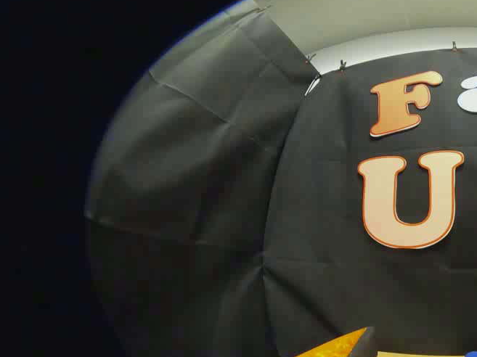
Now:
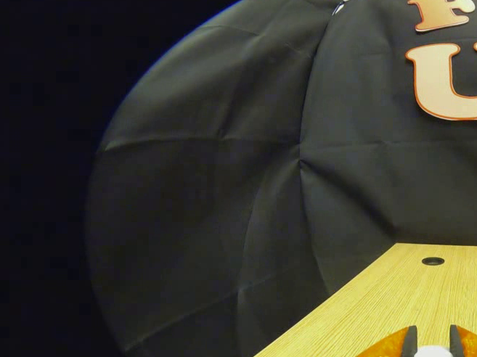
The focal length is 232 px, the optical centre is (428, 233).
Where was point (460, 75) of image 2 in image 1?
[403, 196]
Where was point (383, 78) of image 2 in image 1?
[337, 197]
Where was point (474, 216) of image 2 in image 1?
[413, 331]
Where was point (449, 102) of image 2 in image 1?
[391, 229]
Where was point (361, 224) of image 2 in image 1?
[316, 332]
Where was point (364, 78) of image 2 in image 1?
[321, 195]
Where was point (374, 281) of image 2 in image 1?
out of view
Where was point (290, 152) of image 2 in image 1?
[254, 259]
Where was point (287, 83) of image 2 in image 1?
[255, 191]
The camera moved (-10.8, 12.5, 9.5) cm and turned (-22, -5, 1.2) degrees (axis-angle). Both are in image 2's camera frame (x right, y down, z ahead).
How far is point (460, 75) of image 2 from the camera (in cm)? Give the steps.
Match in image 1: (403, 196)
Lens distortion: too large to triangulate
Depth by eye ≈ 48.7 cm
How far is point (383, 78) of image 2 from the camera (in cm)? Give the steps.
Match in image 1: (337, 197)
Lens distortion: too large to triangulate
Depth by eye ≈ 51.0 cm
